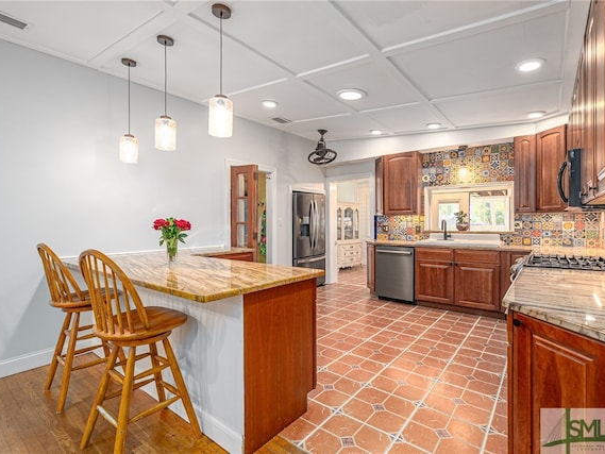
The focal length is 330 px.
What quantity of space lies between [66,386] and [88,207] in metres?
1.57

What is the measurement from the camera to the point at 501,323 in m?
3.74

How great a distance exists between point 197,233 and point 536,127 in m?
4.43

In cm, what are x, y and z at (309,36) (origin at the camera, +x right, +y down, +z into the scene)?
(6, -139, 238)

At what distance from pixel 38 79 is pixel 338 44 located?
250 cm

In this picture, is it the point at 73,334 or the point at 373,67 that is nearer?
the point at 73,334

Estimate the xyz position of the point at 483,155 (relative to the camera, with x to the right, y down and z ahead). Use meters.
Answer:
(2.58, -1.02, 4.57)

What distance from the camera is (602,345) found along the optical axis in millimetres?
1011

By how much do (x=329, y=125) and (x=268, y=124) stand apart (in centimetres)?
87

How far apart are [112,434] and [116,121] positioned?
106 inches

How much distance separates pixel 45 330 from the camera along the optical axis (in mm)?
2832

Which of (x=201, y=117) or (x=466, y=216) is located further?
(x=466, y=216)

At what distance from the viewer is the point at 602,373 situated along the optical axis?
102 cm

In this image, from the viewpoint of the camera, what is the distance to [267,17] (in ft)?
7.09

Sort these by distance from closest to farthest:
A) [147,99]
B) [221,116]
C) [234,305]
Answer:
1. [234,305]
2. [221,116]
3. [147,99]

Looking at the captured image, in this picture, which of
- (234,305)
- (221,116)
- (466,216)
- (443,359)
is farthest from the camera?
(466,216)

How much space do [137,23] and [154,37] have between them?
0.17 m

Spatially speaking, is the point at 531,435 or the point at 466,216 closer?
the point at 531,435

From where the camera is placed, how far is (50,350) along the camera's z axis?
2.86 m

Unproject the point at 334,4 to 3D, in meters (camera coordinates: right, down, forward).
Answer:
(0.20, -1.38, 2.02)

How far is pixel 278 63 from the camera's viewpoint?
9.15 feet

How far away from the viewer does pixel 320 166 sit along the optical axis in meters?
5.82

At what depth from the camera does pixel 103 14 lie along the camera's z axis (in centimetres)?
222
